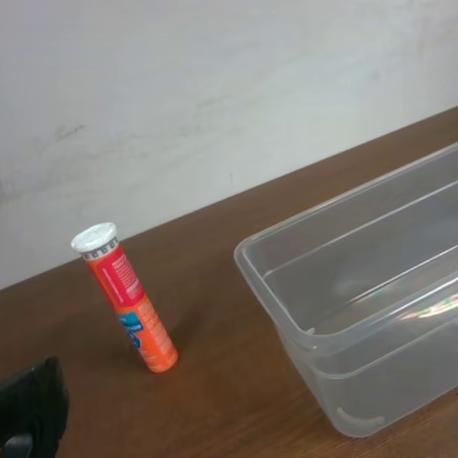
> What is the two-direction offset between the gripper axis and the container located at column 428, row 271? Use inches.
The alignment correction needed for the container located at column 428, row 271 in the end effector's frame is 5.6 inches to the right and 4.9 inches down.
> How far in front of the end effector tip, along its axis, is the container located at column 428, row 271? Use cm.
24.5 centimetres more.
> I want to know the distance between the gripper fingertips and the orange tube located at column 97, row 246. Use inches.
Close to 9.1 inches.
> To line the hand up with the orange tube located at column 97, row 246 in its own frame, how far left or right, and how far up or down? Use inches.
It's 4.8 inches to the left and 2.6 inches down.
